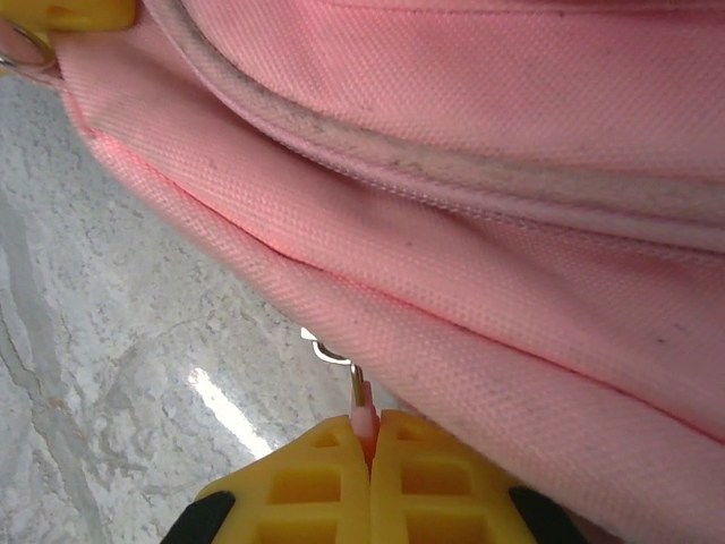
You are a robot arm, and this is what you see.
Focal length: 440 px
**What's the range from the camera to the point at 64,359?**
Approx. 15.2 cm.

**Which object has the greater depth, the point at 577,71 or the point at 96,252?**
The point at 96,252.

**hey which is further back, the point at 96,211 or the point at 435,71**
The point at 96,211.

**Estimate depth: the point at 17,297.**
Approx. 16.0 cm.

**In this image, is the point at 193,375 over 20 cm away from the camera? (yes/no)**
No.

